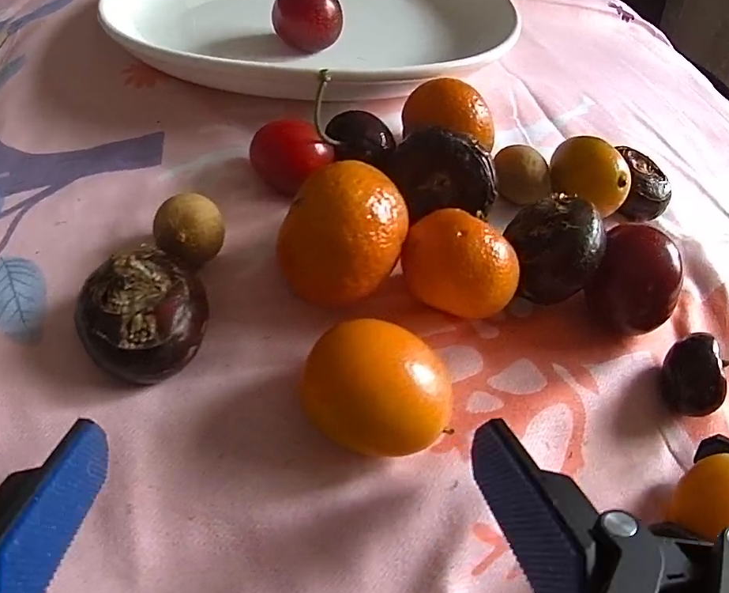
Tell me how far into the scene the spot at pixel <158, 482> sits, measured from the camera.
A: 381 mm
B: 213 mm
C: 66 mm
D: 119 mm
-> D
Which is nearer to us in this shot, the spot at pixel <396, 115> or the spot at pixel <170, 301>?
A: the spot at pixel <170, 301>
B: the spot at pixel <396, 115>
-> A
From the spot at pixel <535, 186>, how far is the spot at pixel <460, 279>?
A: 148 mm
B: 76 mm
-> B
